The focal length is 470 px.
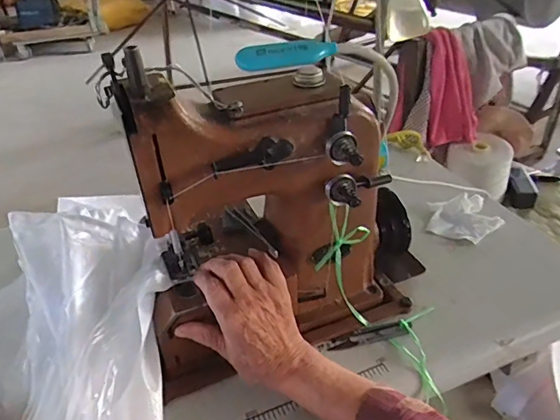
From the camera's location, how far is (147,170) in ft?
1.352

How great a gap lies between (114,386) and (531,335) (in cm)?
45.3

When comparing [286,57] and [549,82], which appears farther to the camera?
[549,82]

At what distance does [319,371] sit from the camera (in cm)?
45.1

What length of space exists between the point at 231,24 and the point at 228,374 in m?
1.974

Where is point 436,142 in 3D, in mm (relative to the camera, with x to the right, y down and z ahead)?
(411, -179, 1235)

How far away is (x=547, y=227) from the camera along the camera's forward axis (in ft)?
3.748

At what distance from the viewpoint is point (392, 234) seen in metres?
0.604

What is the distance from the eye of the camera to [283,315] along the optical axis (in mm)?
478

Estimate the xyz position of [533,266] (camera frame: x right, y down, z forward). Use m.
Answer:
(0.351, 0.078, 0.650)

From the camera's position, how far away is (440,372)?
23.07 inches

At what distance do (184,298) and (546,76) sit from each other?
242.4 centimetres

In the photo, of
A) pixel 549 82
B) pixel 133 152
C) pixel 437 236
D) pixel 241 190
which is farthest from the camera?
pixel 549 82

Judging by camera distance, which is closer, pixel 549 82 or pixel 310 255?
pixel 310 255

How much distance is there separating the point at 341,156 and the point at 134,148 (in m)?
0.186

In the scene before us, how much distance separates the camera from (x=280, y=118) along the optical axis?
1.438 ft

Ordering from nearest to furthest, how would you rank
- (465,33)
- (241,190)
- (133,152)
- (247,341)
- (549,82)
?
(133,152) < (247,341) < (241,190) < (465,33) < (549,82)

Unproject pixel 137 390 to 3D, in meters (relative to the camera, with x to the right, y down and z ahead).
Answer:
(-0.135, 0.171, 0.447)

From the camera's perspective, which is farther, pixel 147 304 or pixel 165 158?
pixel 147 304

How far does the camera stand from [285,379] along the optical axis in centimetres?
45.0

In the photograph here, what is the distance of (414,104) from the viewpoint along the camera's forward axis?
1231mm

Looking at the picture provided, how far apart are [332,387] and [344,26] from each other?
2.562 meters

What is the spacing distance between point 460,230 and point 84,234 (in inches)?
20.37
